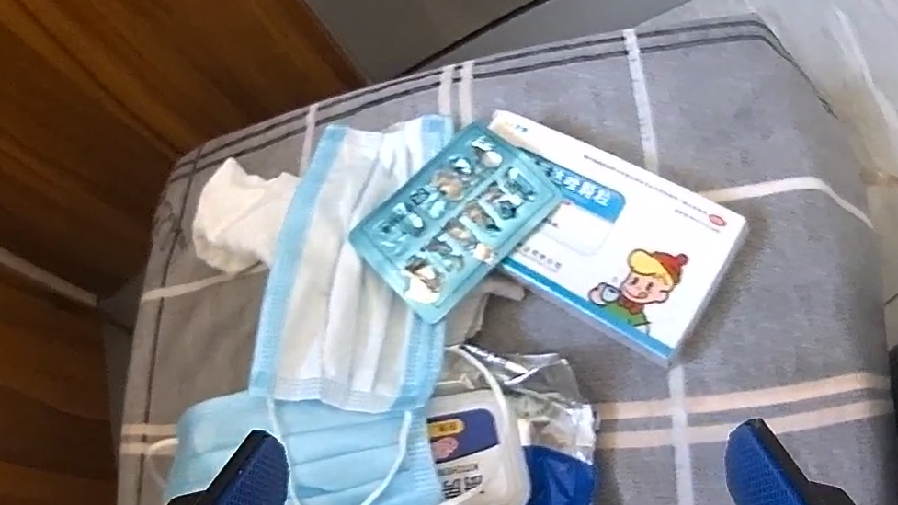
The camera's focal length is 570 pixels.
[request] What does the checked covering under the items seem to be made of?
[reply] It seems to be made of woven fabric.
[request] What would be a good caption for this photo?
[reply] Face masks, a used blister pack and a cartoon-printed box lie on a grey checked cloth.
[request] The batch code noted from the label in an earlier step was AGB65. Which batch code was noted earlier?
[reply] Batch code AGB65
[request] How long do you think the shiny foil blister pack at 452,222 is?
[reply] 9.8 centimeters
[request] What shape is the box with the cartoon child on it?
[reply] It is a flat rectangular box.
